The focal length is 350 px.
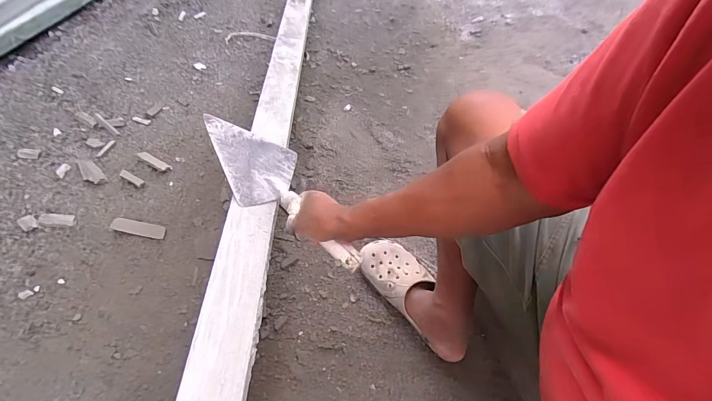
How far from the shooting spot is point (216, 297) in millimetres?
498

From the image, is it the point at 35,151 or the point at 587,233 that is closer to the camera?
the point at 587,233

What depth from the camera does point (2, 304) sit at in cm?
65.5

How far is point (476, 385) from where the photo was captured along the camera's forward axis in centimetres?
66.3

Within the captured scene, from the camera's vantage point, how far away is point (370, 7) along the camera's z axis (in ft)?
5.004

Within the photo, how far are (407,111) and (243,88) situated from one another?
0.536 meters

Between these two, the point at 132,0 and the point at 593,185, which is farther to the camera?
the point at 132,0

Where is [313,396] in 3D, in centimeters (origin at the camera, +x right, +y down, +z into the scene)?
(-7.7, 35.3, 62.6)

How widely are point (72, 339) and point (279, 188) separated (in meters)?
0.481

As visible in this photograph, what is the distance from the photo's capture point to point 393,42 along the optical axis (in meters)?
1.344

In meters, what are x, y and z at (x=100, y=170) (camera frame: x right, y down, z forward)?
(-0.615, -0.073, 0.837)

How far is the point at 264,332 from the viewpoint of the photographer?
675mm

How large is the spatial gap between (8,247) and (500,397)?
3.358 feet

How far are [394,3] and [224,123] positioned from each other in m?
1.230

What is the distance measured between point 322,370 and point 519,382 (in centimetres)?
37.4

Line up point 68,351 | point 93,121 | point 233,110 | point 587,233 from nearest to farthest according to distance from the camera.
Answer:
point 587,233 → point 68,351 → point 93,121 → point 233,110

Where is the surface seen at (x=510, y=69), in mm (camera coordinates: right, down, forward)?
(540, -459, 1217)

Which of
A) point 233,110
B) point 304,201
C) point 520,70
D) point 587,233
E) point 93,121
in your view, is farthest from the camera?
point 520,70

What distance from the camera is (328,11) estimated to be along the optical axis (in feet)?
4.831

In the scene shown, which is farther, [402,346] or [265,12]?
[265,12]

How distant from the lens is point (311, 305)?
71.9 centimetres

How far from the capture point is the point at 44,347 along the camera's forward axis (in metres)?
0.622

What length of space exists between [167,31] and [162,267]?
2.925 ft
